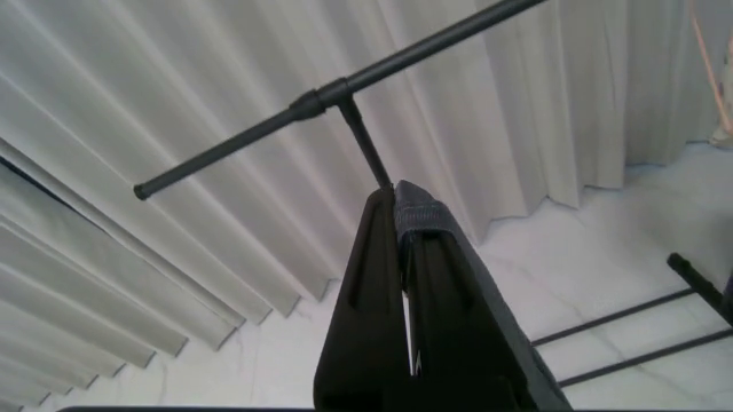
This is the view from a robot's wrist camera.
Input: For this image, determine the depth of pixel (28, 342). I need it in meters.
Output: Around 1.742 m.
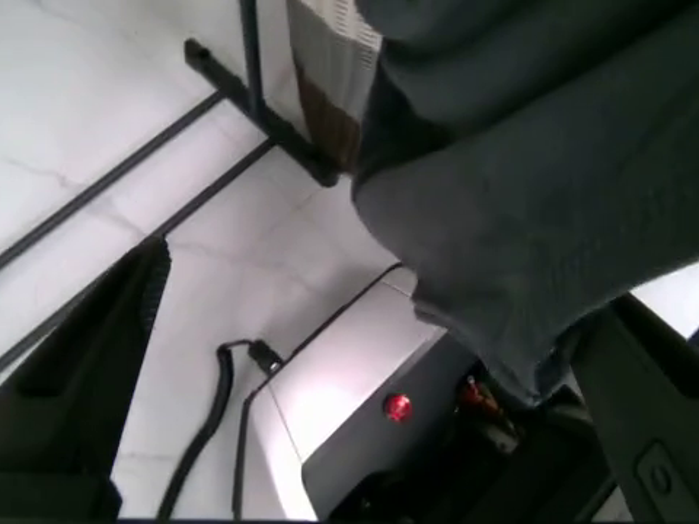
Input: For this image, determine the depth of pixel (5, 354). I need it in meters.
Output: Around 0.700 m.
